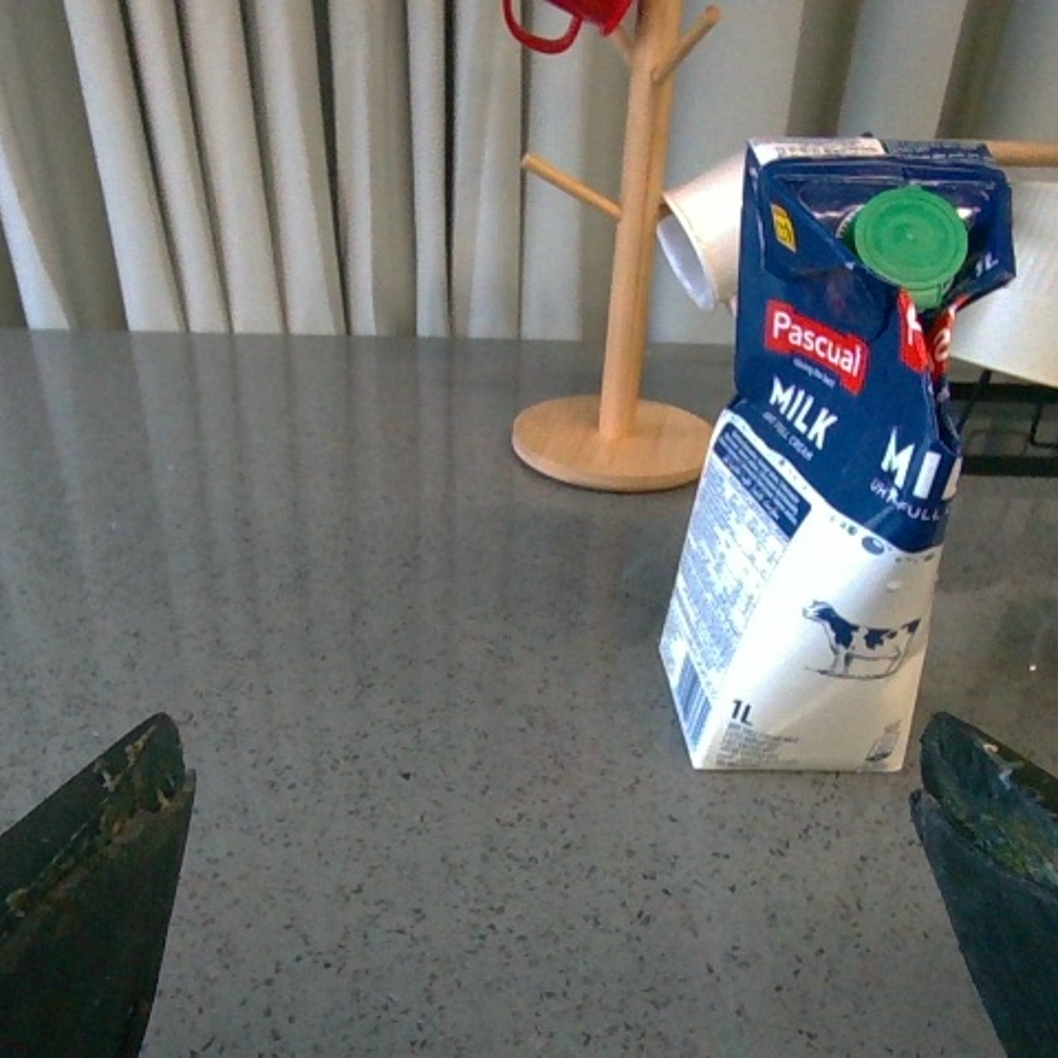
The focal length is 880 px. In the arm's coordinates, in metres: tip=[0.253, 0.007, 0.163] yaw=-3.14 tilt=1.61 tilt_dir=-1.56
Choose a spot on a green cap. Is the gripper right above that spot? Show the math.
Green cap: pixel (907, 232)
Spot straight below the gripper: below the picture
Gap right in the picture ≈ 0.106 m
Gap up in the picture ≈ 0.160 m
Picture right, in the arm's axes = (cos(yaw), sin(yaw)) = (cos(-3.14), sin(-3.14)) = (-1.000, -0.002)
Picture up, in the arm's axes = (-sin(yaw), cos(yaw)) = (0.002, -1.000)
Move = gap right × picture right + gap up × picture up = 0.106 × (-1.000, -0.002) + 0.160 × (0.002, -1.000) = (-0.106, -0.160) m
New position = tip + move = (0.253, 0.007) + (-0.106, -0.160) = (0.147, -0.153) m
Distance to move = √((-0.106)² + (-0.160)²) = 0.192 m
Lined up (within 0.02 m)? 0.192 ≥ 0.02, so no
